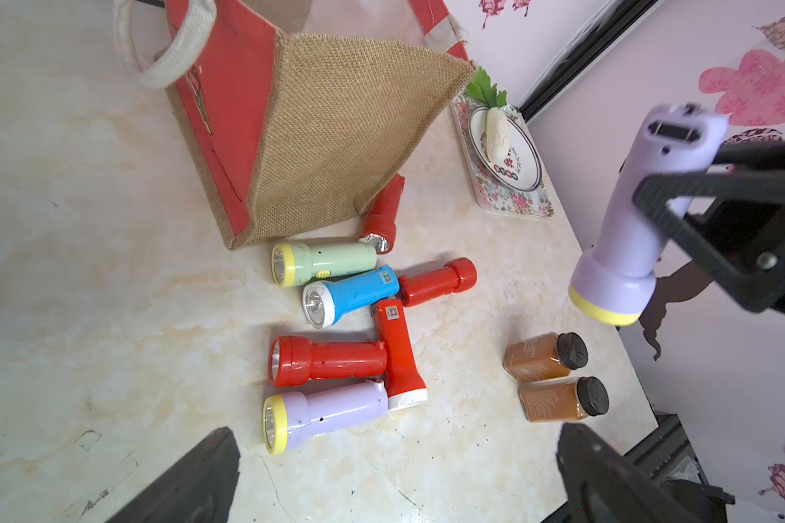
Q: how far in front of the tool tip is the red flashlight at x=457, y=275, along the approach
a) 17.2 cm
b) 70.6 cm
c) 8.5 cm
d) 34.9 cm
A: d
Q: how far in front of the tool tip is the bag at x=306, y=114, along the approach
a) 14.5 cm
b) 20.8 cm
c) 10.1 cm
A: b
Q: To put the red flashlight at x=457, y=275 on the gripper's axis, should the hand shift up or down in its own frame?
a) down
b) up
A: a
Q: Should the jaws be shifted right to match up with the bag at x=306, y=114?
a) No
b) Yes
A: a
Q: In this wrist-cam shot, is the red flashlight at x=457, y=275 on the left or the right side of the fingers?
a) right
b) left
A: a
